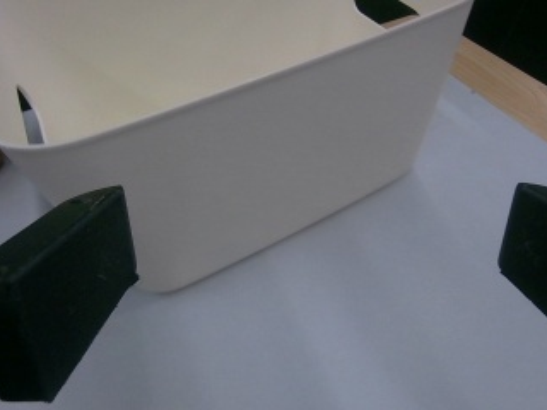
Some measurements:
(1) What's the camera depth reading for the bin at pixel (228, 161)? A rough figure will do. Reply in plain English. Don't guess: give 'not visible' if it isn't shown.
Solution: The camera sees the bin at pixel (228, 161) at a depth of 18 centimeters.
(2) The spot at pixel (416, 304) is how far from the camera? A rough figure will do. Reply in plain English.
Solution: The distance from the camera to the spot at pixel (416, 304) is 24 centimeters.
